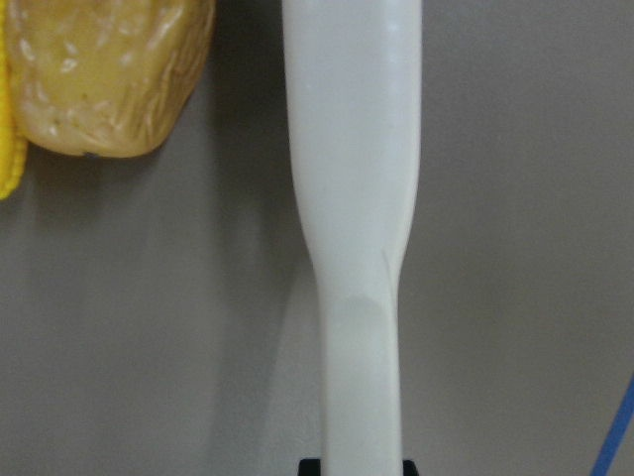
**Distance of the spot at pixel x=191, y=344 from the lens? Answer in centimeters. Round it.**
21 cm

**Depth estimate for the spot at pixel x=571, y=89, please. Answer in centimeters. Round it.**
21 cm

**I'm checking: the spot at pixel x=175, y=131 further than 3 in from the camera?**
yes

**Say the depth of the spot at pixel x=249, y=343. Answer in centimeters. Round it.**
21 cm

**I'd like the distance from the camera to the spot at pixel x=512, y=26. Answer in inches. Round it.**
8 in

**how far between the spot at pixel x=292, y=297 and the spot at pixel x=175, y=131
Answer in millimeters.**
89 mm

